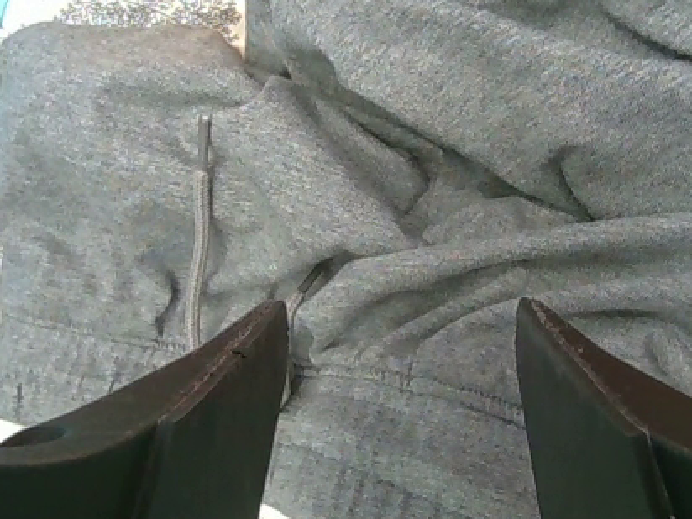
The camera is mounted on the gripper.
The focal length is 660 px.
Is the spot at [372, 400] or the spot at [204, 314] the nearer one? the spot at [372, 400]
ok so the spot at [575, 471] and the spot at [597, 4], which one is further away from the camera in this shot the spot at [597, 4]
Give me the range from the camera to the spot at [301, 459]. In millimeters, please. ~223 millimetres
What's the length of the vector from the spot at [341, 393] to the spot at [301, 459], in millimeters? ~25 millimetres
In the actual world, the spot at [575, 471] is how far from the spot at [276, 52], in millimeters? ~210 millimetres
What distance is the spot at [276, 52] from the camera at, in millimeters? ~262 millimetres
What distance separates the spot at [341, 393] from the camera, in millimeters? ~222 millimetres
